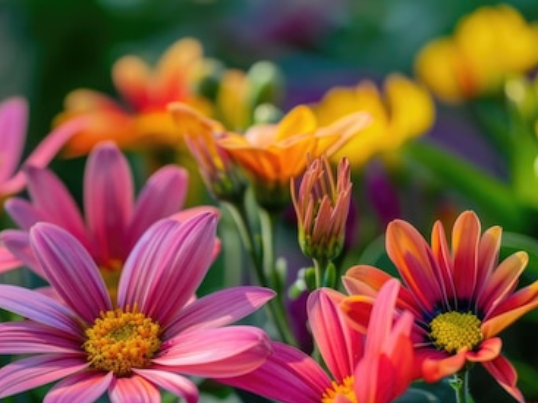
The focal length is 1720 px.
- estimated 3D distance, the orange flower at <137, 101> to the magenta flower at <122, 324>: 25 centimeters
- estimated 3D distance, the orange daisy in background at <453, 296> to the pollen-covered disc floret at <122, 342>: 8 centimeters
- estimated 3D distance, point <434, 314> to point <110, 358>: 7 centimeters
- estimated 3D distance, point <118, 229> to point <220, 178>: 3 centimeters
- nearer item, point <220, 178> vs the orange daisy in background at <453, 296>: the orange daisy in background at <453, 296>
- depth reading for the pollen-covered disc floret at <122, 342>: 40 centimeters
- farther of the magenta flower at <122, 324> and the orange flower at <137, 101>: the orange flower
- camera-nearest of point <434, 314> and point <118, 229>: point <434, 314>
